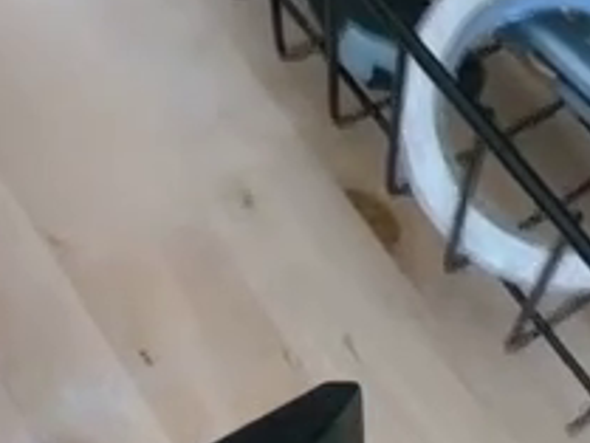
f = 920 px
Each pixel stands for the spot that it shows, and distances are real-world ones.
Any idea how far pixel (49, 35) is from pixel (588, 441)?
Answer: 22.4cm
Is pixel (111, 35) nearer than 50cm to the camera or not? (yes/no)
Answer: yes
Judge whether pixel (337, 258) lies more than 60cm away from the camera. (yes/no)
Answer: no
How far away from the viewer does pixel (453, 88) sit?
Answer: 22.7cm
